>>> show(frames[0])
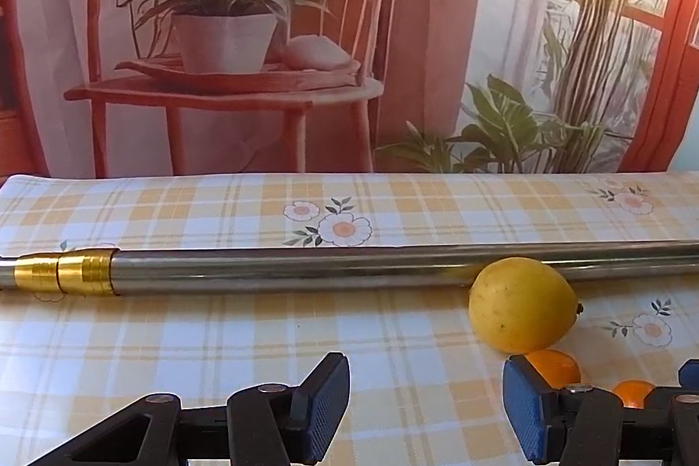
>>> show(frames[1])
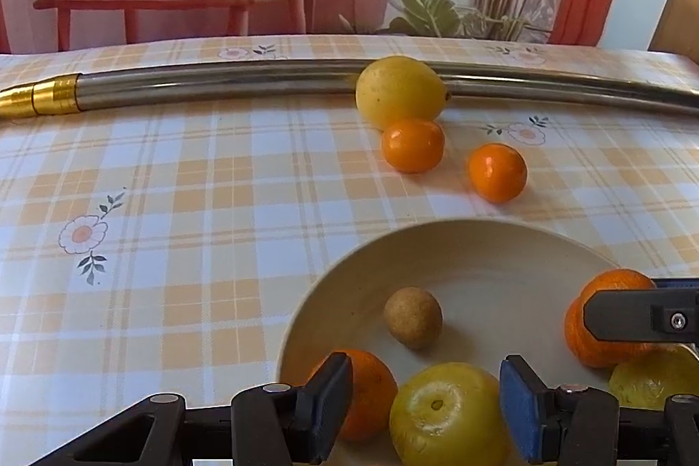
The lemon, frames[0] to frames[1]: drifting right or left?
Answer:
Left.
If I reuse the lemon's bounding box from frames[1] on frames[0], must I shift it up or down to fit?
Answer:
Down.
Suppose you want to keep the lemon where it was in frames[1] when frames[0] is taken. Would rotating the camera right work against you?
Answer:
No.
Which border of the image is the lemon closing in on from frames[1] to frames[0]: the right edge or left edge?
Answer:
Right edge.
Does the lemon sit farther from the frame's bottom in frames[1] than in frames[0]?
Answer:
Yes.
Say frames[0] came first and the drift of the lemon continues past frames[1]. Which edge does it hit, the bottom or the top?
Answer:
The top.
